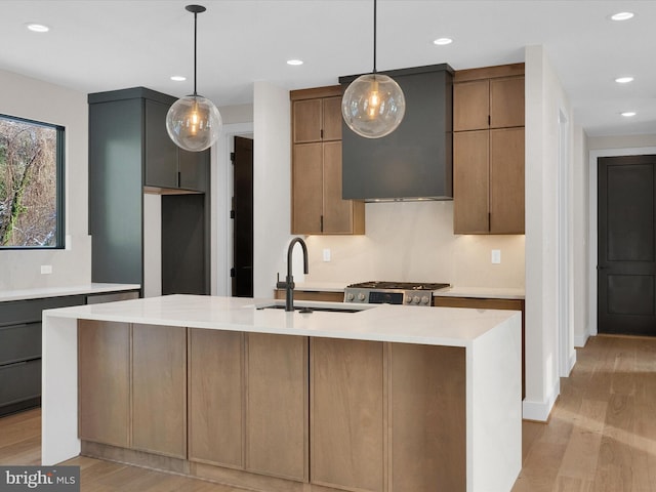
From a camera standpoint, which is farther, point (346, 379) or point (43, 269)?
point (43, 269)

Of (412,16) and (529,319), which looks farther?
(529,319)

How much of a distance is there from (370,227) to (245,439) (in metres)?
3.00

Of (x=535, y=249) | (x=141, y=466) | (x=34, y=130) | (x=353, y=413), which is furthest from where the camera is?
(x=34, y=130)

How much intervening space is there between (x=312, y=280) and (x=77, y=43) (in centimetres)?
283

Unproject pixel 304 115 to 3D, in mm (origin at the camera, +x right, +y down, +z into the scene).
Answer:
(-206, -1166, 5727)

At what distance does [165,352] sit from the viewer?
3471 mm

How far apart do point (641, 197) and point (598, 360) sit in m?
2.66

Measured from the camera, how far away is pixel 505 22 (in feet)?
13.1

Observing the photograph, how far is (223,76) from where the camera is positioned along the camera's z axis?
523 centimetres

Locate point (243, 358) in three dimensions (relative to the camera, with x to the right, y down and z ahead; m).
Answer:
(-0.43, 0.57, 3.24)

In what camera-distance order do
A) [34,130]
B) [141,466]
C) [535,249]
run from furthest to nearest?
[34,130] > [535,249] > [141,466]

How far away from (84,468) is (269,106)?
3183 millimetres

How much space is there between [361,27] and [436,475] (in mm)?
2706

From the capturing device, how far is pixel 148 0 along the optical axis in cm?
364

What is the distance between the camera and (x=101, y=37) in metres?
4.25

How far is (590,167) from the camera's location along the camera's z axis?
833cm

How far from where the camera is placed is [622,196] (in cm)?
828

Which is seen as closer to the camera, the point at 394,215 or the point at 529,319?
the point at 529,319

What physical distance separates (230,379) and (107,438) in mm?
927

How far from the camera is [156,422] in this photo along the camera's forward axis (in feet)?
11.4

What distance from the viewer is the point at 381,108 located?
308cm

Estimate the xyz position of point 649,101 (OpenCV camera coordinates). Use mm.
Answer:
(3160, -1416, 6312)
